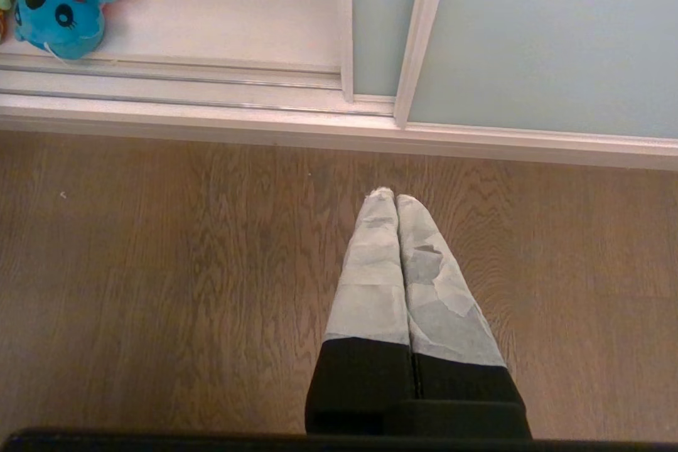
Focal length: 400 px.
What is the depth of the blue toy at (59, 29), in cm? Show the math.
True size ≈ 11.8 cm
Endpoints: (16, 29), (103, 29)
Apparent size = 103 - 16 = 87 px
Depth = focal length · true size / apparent size = 400 · 11.8 / 87 = 54.3 cm
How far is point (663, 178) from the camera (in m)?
0.717
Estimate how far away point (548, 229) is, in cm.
69.1
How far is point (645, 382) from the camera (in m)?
0.652
